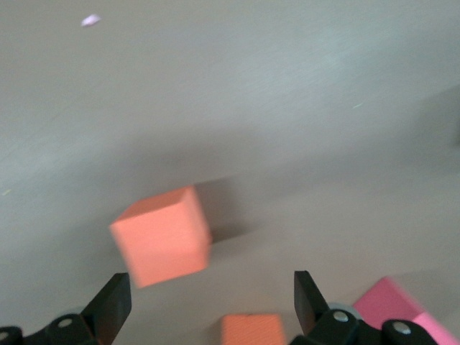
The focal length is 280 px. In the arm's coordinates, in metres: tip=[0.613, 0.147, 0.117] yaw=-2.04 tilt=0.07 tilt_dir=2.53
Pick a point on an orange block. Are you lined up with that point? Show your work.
Orange block: at (162, 236)
Spot straight below the gripper: (221, 210)
Error right in the picture ≈ -0.045 m
Error up in the picture ≈ -0.002 m
Picture right, in the arm's axes = (cos(yaw), sin(yaw)) = (cos(-2.04), sin(-2.04)) = (-0.452, -0.892)
Picture up, in the arm's axes = (-sin(yaw), cos(yaw)) = (0.892, -0.452)
Move = error right × picture right + error up × picture up = -0.045 × (-0.452, -0.892) + (-0.002) × (0.892, -0.452) = (0.019, 0.041) m
Goal = tip + move = (0.613, 0.147) + (0.019, 0.041) = (0.632, 0.188) m
Distance to move = √(0.019² + 0.041²) = 0.045 m
Lined up (within 0.02 m)? 0.045 ≥ 0.02, so no
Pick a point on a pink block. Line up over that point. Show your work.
Pink block: at (387, 301)
Spot straight below the gripper: (221, 210)
Error right in the picture ≈ 0.167 m
Error up in the picture ≈ -0.091 m
Picture right, in the arm's axes = (cos(yaw), sin(yaw)) = (cos(-2.04), sin(-2.04)) = (-0.452, -0.892)
Picture up, in the arm's axes = (-sin(yaw), cos(yaw)) = (0.892, -0.452)
Move = error right × picture right + error up × picture up = 0.167 × (-0.452, -0.892) + (-0.091) × (0.892, -0.452) = (-0.157, -0.108) m
Goal = tip + move = (0.613, 0.147) + (-0.157, -0.108) = (0.456, 0.039) m
Distance to move = √((-0.157)² + (-0.108)²) = 0.191 m
Already lined up (within 0.02 m)? 0.191 ≥ 0.02, so no
